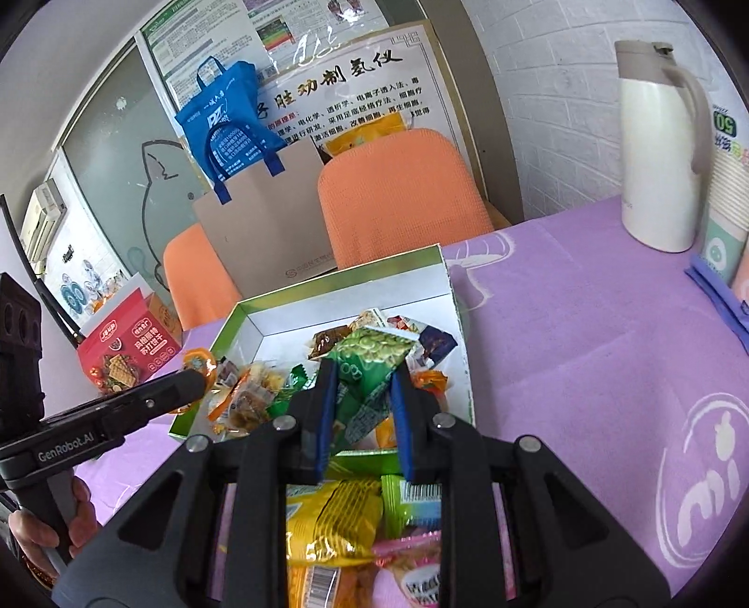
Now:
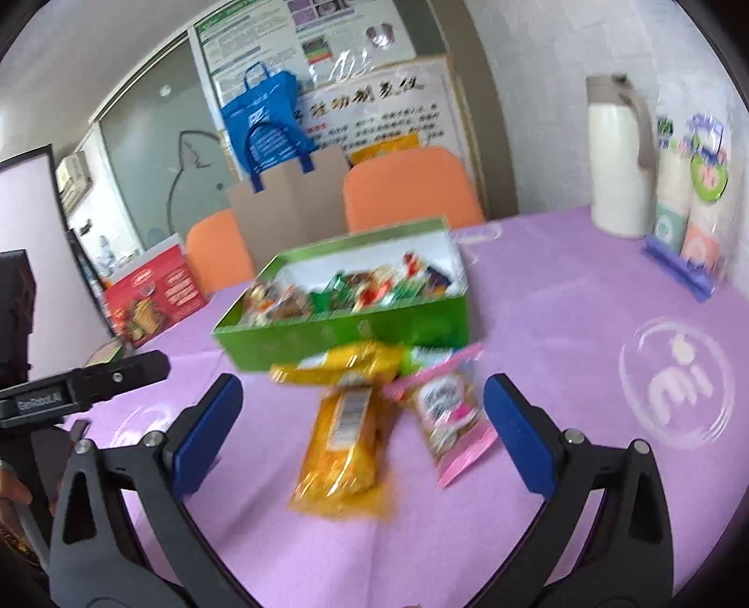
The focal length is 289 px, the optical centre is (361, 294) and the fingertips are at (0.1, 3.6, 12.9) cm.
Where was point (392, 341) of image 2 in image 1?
[374, 476]
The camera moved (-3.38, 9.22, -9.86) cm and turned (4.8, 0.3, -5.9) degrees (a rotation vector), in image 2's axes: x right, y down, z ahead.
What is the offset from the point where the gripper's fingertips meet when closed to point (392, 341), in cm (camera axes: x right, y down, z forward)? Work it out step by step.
In image 1: (374, 476)
Lens distortion: too large to triangulate
Estimated depth ≈ 26.0 cm
Right of the camera = (x − centre x) × depth ÷ focal length = (392 − 361) × 26.0 ÷ 289 = 2.8 cm
Down from the camera = (y − centre y) × depth ÷ focal length = (341 − 294) × 26.0 ÷ 289 = 4.2 cm
From the fingertips = (right, down, depth) − fingertips = (2.8, 4.2, 26.0) − (0.1, 3.6, 12.9) = (2.7, 0.6, 13.1) cm
If I closed now, would that point be between the fingertips? no
